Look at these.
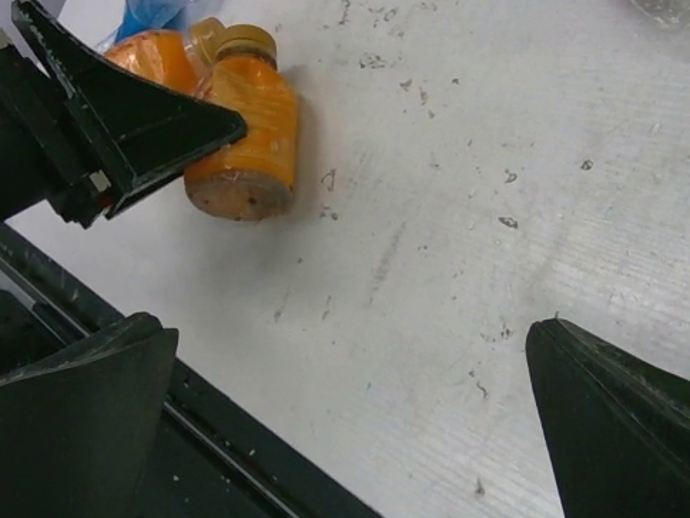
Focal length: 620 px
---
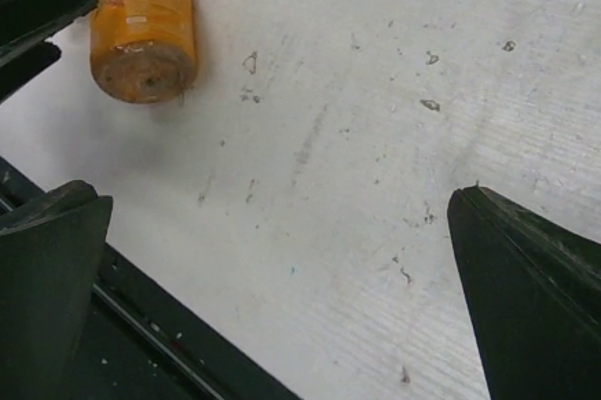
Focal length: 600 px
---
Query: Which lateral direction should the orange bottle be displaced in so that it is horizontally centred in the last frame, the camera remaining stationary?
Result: right
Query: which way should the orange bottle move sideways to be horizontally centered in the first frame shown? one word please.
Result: right
